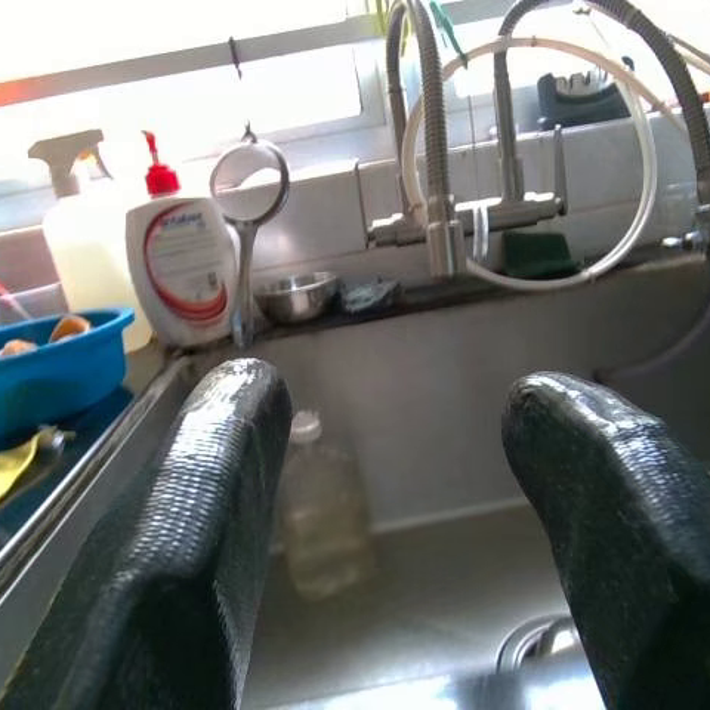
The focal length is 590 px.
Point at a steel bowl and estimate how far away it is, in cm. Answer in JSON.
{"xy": [295, 299], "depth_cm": 54.3}
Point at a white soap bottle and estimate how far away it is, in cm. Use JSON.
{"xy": [179, 250], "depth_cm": 52.1}
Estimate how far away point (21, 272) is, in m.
0.56
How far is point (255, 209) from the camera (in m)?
0.56
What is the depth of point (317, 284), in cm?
54.9
